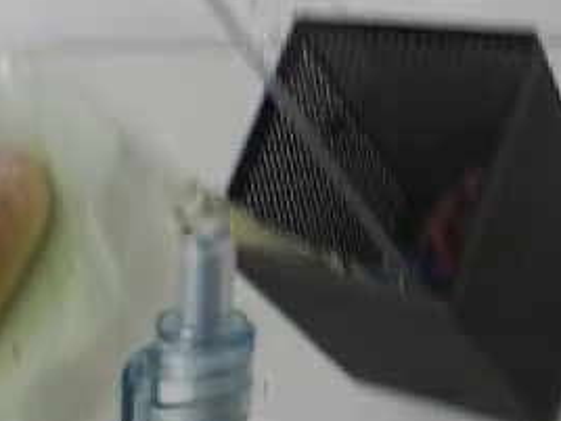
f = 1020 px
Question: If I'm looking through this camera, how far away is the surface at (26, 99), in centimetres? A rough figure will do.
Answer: 44

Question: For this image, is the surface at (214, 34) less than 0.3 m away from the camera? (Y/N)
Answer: N

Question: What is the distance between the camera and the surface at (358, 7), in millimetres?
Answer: 433

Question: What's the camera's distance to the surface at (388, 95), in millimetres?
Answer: 311

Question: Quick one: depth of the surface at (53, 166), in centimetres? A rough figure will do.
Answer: 44

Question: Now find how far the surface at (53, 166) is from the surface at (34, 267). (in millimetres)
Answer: 46

